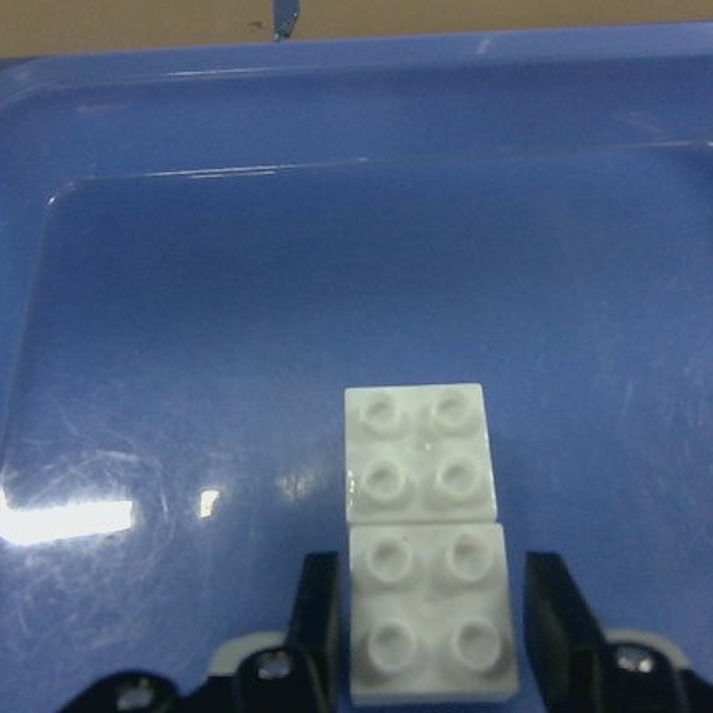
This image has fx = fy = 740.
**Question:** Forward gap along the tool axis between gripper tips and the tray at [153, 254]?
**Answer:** Counting only the direction the gripper points, the tray at [153, 254] is ahead of the jaw tips by 6.5 cm.

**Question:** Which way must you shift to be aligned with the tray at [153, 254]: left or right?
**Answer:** Relative to my fingers, the tray at [153, 254] is on my left.

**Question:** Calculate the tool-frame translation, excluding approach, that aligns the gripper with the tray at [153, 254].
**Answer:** Aligning the claw with the tray at [153, 254] in the end effector's frame takes 7.8 cm to the left and 7.6 cm up.

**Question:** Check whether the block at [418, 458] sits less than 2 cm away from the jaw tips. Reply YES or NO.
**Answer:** NO

